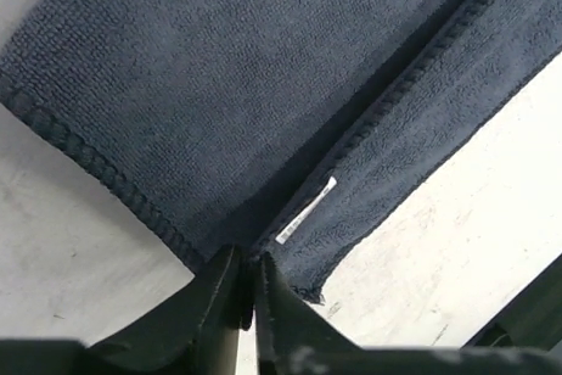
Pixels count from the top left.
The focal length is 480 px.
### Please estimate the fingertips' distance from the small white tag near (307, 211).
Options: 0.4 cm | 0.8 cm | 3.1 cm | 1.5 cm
3.1 cm

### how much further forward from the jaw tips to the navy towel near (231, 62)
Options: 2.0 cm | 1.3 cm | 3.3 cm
3.3 cm

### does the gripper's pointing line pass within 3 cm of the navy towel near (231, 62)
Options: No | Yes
No

